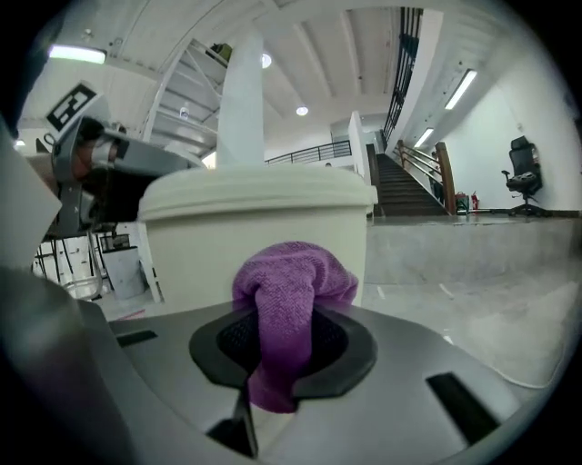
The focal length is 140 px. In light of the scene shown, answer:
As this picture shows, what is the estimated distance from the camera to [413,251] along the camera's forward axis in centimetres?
50.0

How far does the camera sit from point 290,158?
673.0cm

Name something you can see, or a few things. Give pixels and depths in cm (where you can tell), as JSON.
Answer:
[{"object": "cream bin", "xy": [210, 250]}, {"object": "staircase", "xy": [410, 187], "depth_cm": 236.1}, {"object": "office chair", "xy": [524, 182]}, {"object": "shiny floor", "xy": [472, 273]}, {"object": "white pillar", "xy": [241, 99]}, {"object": "purple cloth", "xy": [293, 282]}]

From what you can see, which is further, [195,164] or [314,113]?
[314,113]

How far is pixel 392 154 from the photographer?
3.996m

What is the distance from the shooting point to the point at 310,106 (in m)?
5.701

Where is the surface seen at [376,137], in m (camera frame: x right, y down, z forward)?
(4.838, -5.149, 6.060)

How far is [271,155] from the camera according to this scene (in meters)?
7.134

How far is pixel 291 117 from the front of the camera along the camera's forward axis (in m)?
6.297

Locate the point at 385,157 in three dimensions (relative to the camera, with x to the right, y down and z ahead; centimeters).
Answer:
(373.0, -281.4, 434.9)

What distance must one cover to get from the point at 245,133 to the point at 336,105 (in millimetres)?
7516

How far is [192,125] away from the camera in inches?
25.71

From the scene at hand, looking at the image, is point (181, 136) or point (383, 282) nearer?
point (383, 282)

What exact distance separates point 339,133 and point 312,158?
8.407 feet

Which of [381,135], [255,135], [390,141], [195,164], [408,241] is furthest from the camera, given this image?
[381,135]

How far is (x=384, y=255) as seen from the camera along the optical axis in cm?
56.5

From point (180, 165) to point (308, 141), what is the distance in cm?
716.4

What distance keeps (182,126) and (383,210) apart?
268.8cm
